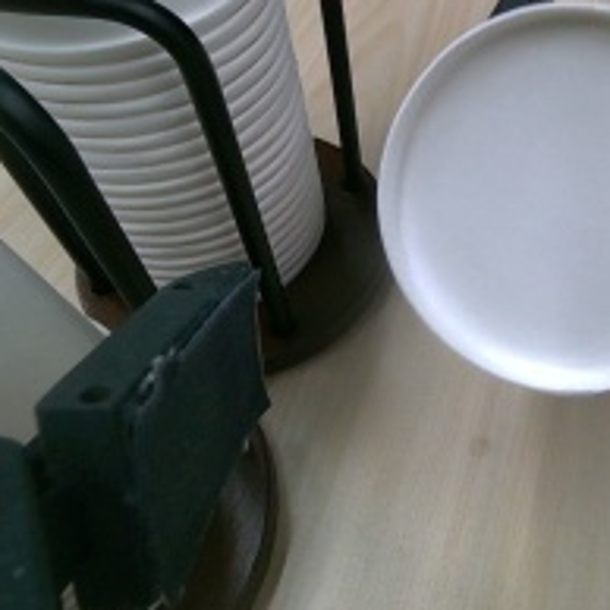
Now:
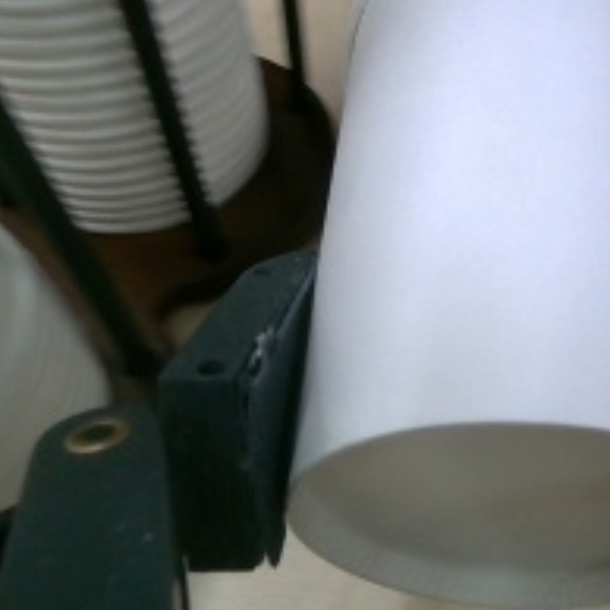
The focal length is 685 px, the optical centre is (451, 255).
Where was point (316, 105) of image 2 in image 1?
[367, 180]
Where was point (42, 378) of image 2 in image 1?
hidden
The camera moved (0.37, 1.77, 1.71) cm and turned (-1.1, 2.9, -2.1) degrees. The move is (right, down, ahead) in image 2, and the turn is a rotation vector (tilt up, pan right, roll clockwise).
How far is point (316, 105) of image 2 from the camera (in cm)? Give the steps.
Same point in image 1: (367, 180)
Lens distortion: small
Corrected for the turn = (367, 180) rotated by (1.1, -2.9, 2.1) degrees = (334, 162)
Disparity in y = 162 - 105 = 57 px
Pixels from centre = 162 - 255 = -93 px
Depth = (focal length * move down - pixels from centre * move ahead) / disparity = (685 * 1.77 - (-93) * 1.71) / 57 = (1212.45 - (-159.03)) / 57 = 1371.48 / 57 = 24.1 cm
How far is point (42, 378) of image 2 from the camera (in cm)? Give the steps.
Same point in image 1: hidden, so can't triangulate
Estimated depth: about 13.1 cm
